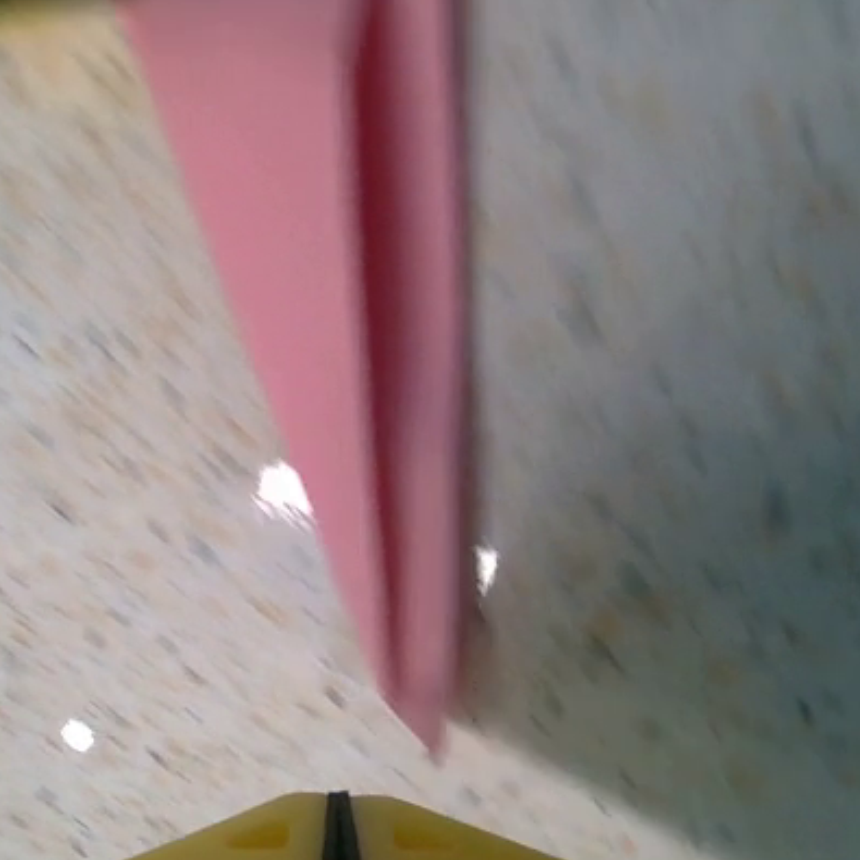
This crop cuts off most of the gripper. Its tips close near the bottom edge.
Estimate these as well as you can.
### I need to point straight at the pink paper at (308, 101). How much left/right, how much up/down in mm?
4mm to the left; 72mm up.

### What's the forward offset of the pink paper from the fingertips along the tool axis in mm?
36mm.

